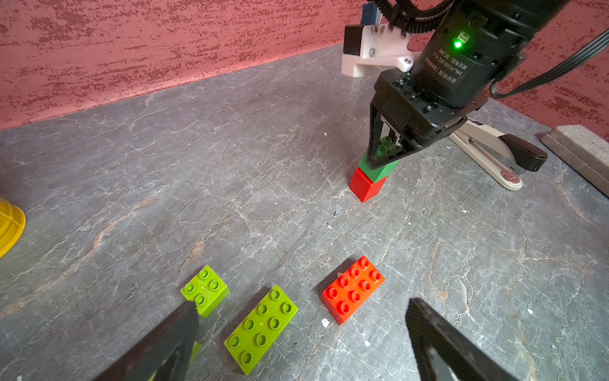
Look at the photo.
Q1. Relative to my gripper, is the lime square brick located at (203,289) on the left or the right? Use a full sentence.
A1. Relative to the end effector, the lime square brick located at (203,289) falls on the left.

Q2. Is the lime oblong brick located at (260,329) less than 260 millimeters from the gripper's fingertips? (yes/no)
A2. yes

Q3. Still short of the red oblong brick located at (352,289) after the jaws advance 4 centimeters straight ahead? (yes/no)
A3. yes

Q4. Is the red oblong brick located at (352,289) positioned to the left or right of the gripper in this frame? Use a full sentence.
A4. From the hand's current position, the red oblong brick located at (352,289) is to the right.

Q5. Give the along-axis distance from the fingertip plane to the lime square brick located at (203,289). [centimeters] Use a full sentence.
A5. In the gripper's forward direction, the gap from the tips to the lime square brick located at (203,289) measures 8.2 centimeters.

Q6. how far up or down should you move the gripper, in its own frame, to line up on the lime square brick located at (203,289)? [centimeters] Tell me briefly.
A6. Move 8.8 centimeters down.

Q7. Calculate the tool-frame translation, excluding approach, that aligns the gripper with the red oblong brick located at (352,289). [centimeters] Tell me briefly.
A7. It's 5.2 centimeters right and 9.9 centimeters down.

